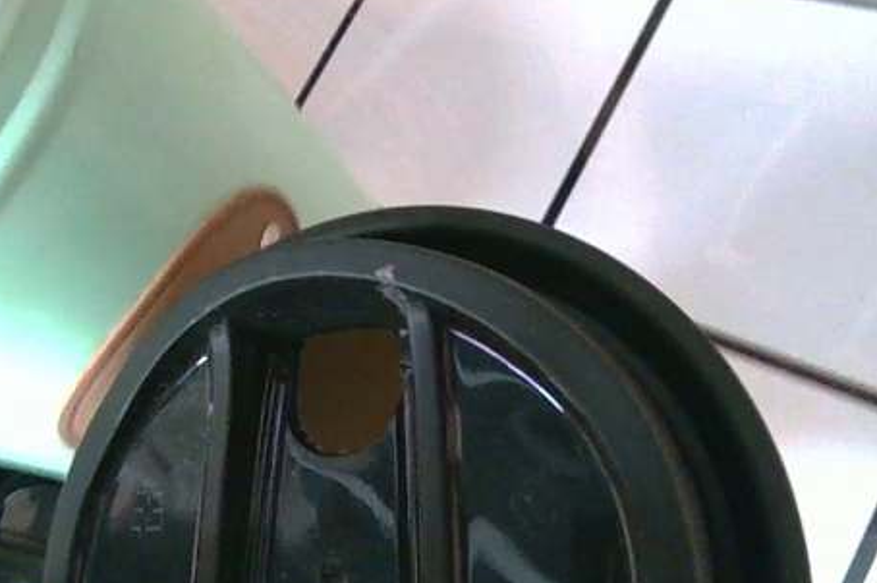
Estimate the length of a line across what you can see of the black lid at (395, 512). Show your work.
True size ≈ 7.5 cm
Edge pixels: (59, 511), (795, 515)
Apparent size = sqrt((795 - 59)^2 + (515 - 511)^2) = 736 px
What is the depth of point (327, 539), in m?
0.075
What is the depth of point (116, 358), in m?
0.121
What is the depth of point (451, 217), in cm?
8.3
